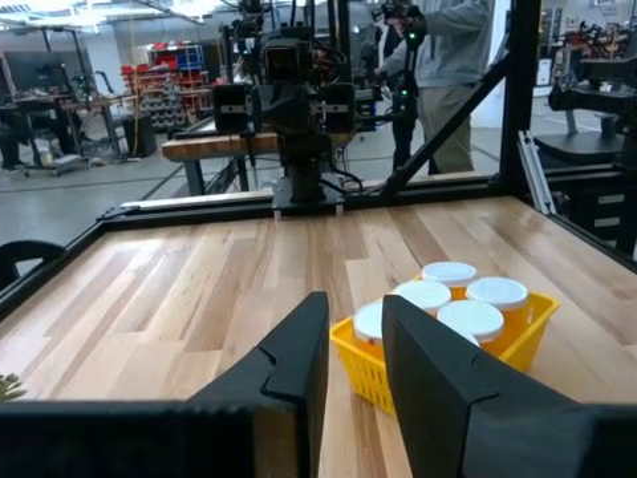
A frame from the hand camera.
**Question:** Pixel (556,235) from pixel (209,376), distance (centimeters)?
**Answer:** 48.4 centimeters

**Question:** From the camera, how far is pixel (519,240) (centimeters)?
**Answer:** 57.7 centimeters

**Question:** depth of pixel (209,376)
[centimeters]
**Answer:** 37.4 centimeters

